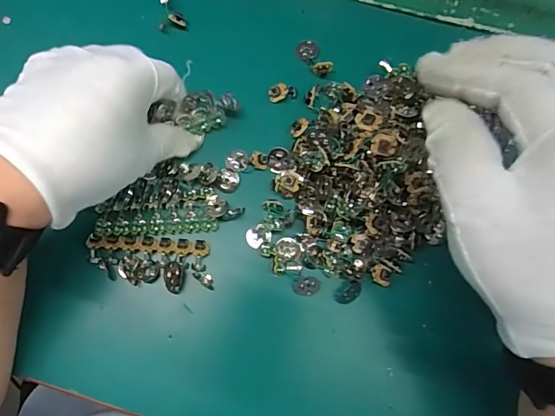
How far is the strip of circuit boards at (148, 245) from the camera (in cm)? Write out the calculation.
Endpoints: (86, 241), (210, 249)
True size ≈ 7.7 cm
Size in the image = √((210 − 86)² + (249 − 241)²) = 124 px
Focal length ≈ 440 px
Distance from the camera = focal length × true size / size in the image = 440 × 7.7 / 124 = 27.3 cm
